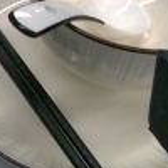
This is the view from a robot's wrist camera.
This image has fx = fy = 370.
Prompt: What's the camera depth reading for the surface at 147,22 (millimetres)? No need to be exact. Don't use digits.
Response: Two hundred fifty millimetres

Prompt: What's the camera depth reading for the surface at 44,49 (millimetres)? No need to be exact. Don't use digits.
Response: Two hundred forty-eight millimetres

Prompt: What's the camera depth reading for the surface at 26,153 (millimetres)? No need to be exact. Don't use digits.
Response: One hundred ninety-four millimetres

